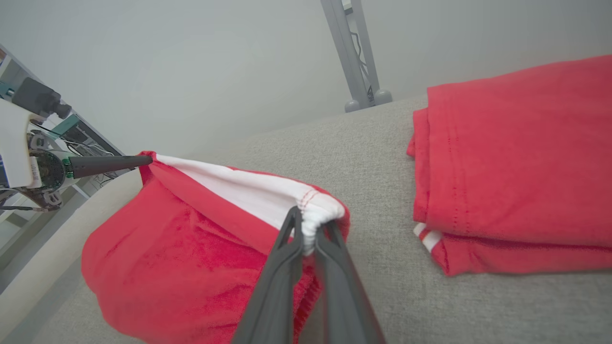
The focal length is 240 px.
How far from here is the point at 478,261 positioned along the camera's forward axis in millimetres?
112

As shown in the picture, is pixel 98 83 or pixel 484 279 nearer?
pixel 484 279

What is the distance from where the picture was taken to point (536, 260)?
9.9cm

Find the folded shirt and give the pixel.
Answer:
(516,163)

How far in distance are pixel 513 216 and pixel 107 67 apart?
89.3 cm

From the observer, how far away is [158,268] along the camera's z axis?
171mm

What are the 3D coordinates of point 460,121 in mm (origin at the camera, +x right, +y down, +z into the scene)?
(113, -35, 169)

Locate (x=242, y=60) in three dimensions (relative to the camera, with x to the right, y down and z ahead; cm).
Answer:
(-15.2, -26.4, 56.7)

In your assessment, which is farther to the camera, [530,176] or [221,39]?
[221,39]

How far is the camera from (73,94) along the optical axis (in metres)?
0.728

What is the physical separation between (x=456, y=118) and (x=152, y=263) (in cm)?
25.5

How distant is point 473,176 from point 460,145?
32mm

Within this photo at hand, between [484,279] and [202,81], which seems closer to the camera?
[484,279]

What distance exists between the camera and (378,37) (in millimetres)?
477

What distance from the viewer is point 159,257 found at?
0.180 meters

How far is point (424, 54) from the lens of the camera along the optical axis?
475mm

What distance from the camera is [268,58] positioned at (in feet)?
1.801

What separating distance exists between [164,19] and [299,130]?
18.40 inches

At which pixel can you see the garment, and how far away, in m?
[191,249], 0.176 m
